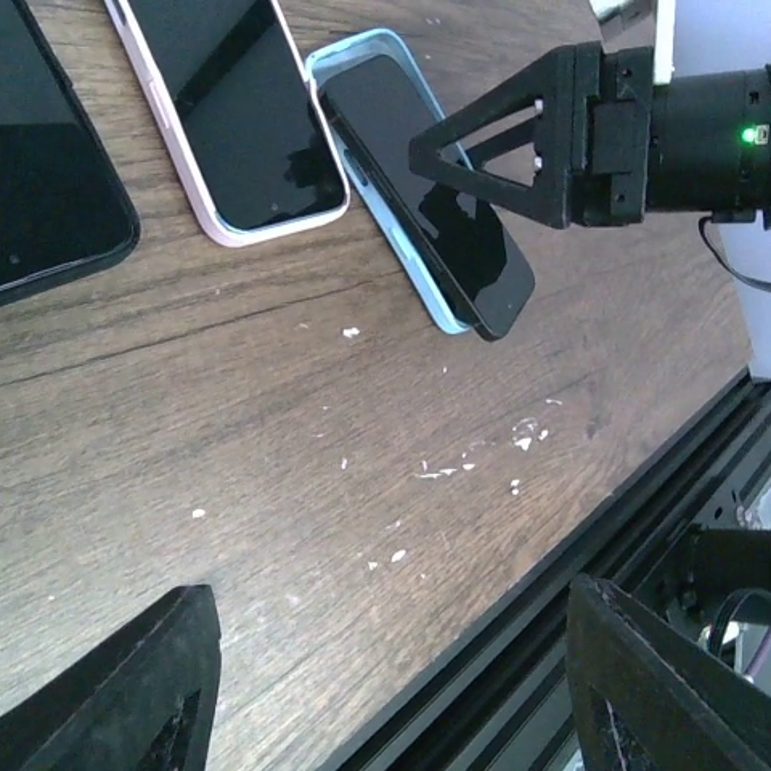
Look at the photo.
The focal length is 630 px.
**Ignoring left-right and up-down, how far ahead of the fingers along the gripper's axis is the phone case @ (338, 57)? (in millimetres)**
The phone case @ (338, 57): 272 millimetres.

**What's the lateral misalignment of the phone case @ (338, 57) relative to the jaws? (in millimetres)**
Roughly 25 millimetres left for the phone case @ (338, 57).

**wrist camera: gripper needs up or down to point at the phone case @ (338, 57)?**
In the picture, up.

